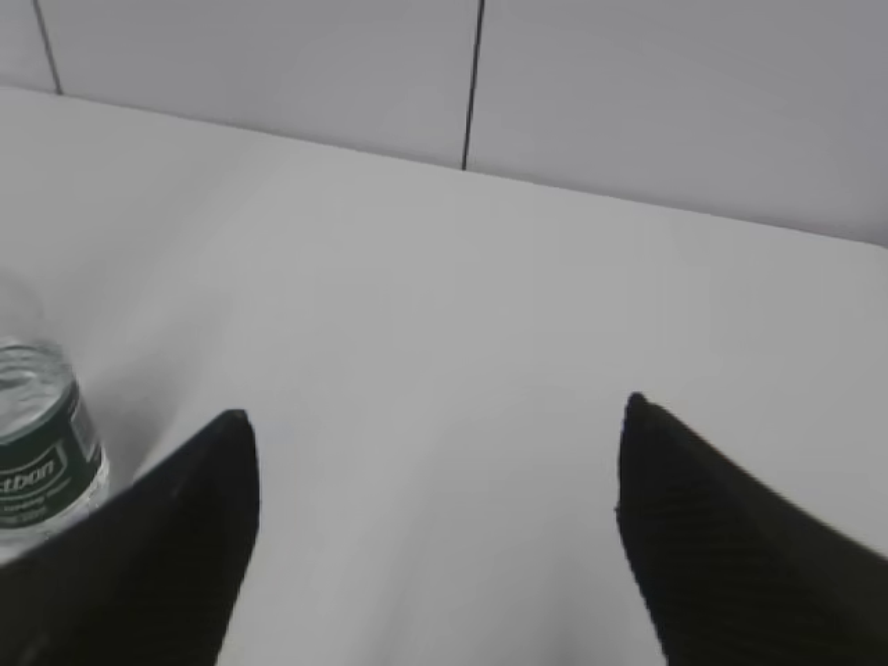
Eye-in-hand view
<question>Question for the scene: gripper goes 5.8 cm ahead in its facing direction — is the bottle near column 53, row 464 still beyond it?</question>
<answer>Yes.</answer>
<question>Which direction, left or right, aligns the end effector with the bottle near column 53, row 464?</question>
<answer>Left.</answer>
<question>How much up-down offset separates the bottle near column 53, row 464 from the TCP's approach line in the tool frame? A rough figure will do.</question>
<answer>Down by 10 cm.</answer>
